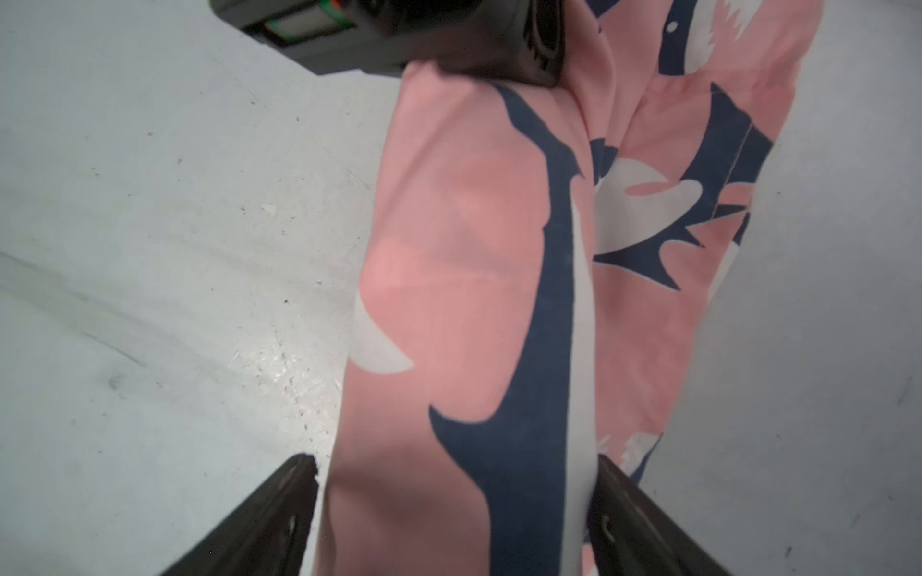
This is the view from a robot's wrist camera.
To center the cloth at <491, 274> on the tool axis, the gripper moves 0.4in right and 2.2in up.
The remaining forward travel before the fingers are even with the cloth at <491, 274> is 0.4in.
